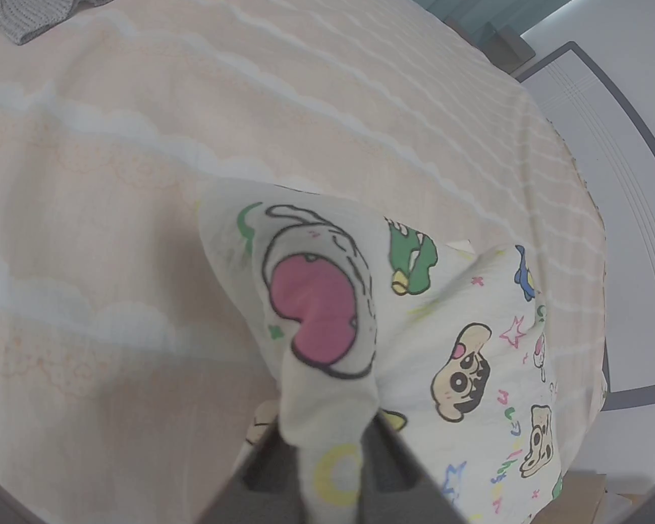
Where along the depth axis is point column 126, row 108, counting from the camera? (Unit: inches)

3.6in or so.

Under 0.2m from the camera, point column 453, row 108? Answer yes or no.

No

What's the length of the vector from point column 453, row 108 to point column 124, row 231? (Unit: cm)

Roughly 41.4cm in a straight line.

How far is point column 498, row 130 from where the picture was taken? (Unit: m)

The camera is 0.443m from point column 498, row 130.

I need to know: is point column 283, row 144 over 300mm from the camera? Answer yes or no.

No

